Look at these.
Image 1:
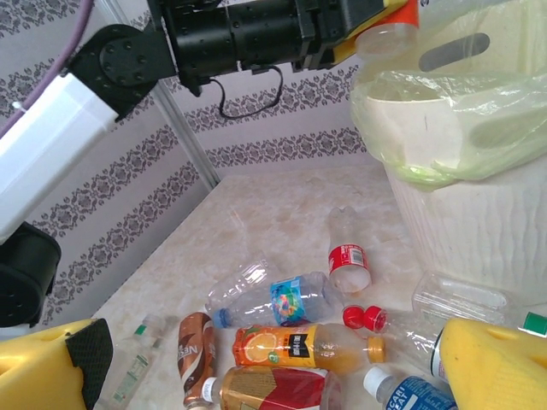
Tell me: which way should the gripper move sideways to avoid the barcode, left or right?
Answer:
left
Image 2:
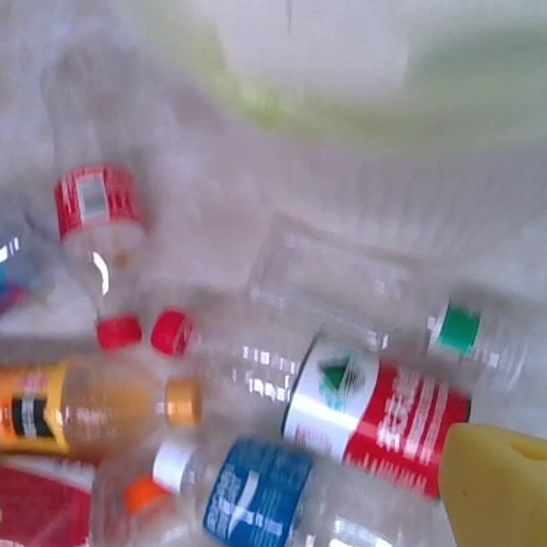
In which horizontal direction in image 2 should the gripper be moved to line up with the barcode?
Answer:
left
